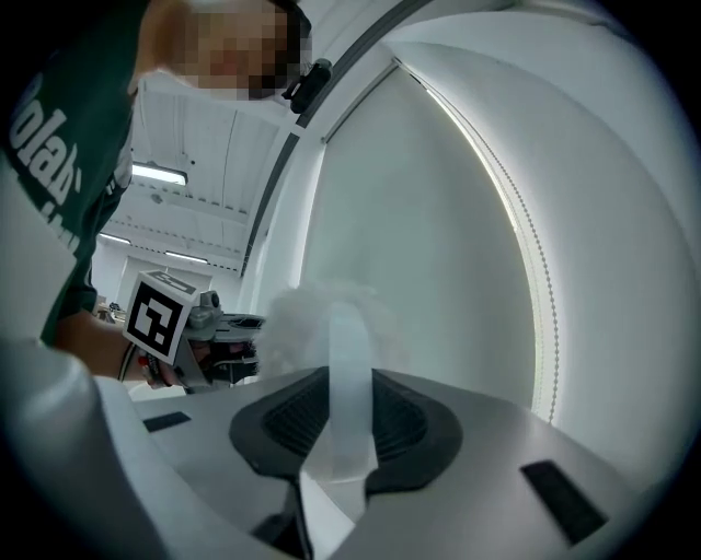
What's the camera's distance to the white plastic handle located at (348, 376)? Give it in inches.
3.7
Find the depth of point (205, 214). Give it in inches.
75.0
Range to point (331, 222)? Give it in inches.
24.2
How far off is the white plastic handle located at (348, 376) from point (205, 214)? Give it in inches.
119.7
